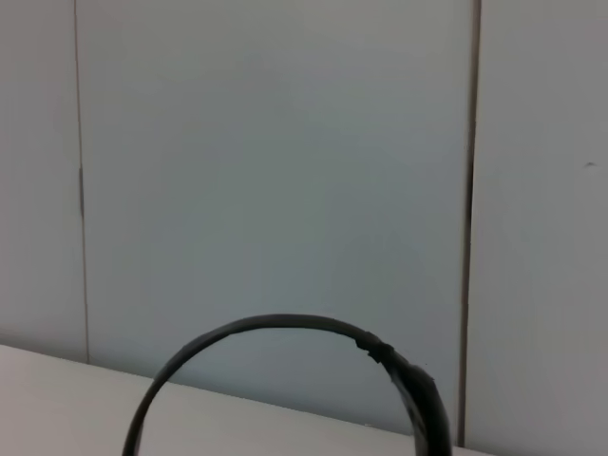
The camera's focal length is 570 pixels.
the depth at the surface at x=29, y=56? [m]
It's about 0.617 meters away.
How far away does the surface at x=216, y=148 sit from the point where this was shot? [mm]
Estimated at 517 millimeters.
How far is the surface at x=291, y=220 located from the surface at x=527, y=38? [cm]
The distance is about 22.5 centimeters.
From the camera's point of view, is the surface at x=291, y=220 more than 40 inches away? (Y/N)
N
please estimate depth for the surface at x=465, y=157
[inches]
It's 16.2 inches away.
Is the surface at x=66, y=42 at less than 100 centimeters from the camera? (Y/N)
Y
